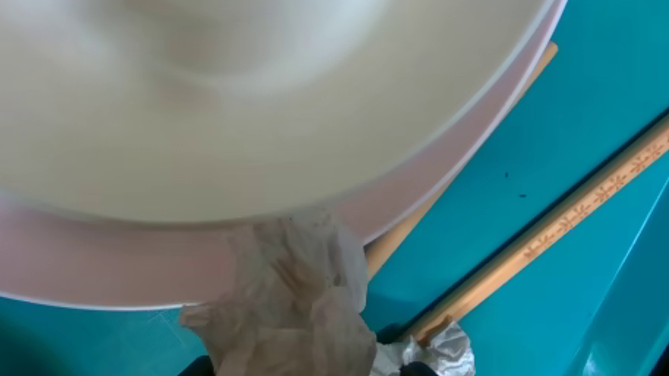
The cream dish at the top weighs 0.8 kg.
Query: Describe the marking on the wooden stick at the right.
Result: Small brown flower-like pattern
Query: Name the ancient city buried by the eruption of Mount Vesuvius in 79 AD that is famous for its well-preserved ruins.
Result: The city was Pompeii.
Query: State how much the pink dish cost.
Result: Can't tell from the photo.
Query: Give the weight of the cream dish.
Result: The cream dish weighs 0.8 kg.
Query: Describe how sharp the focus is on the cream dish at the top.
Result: Soft and slightly blurry
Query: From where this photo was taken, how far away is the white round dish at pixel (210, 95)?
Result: Maybe 11.2 centimeters.
